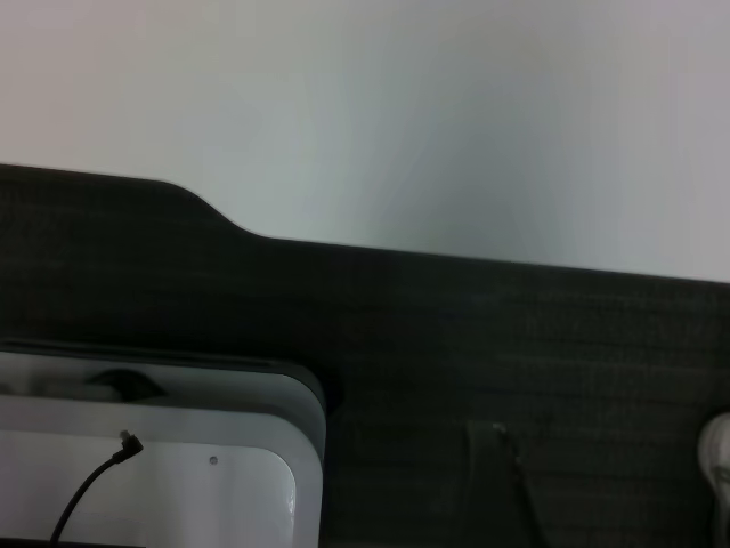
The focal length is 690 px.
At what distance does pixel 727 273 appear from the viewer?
0.40 meters

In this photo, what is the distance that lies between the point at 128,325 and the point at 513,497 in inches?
43.29

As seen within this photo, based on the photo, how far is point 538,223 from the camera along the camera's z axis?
39.6cm

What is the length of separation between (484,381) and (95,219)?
27.20 inches

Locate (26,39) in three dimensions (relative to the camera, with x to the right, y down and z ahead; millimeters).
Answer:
(-179, -130, 378)

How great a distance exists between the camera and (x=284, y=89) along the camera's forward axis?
1.262 feet

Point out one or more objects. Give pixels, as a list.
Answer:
- thin black cable (129,448)

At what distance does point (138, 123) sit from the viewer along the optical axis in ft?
1.26

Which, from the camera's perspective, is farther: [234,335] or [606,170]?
[234,335]

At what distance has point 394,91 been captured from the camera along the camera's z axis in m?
0.39

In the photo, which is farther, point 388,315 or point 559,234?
point 388,315

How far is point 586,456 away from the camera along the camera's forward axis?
1215 mm

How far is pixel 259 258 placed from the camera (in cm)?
112.7

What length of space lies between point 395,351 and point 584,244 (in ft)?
2.56

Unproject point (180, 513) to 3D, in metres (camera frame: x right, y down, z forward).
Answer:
(-0.186, 0.245, 0.733)

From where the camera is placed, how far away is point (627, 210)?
1.301ft

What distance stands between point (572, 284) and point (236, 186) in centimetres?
88.2

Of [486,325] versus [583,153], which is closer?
[583,153]
